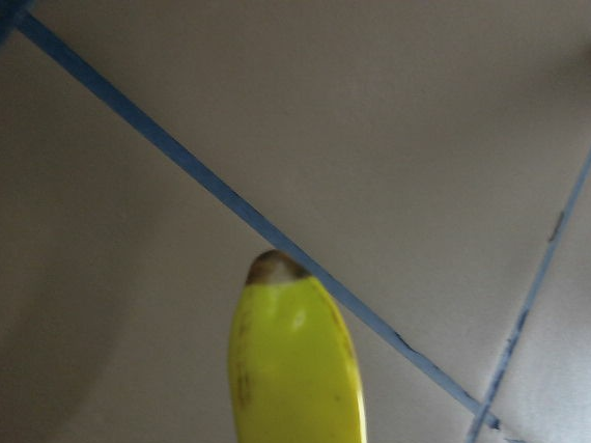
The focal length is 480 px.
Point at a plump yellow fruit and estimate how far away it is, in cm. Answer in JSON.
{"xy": [293, 372], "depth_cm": 12.0}
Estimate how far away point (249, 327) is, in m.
0.121
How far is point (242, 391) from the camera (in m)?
0.125
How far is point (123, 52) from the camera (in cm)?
24.2
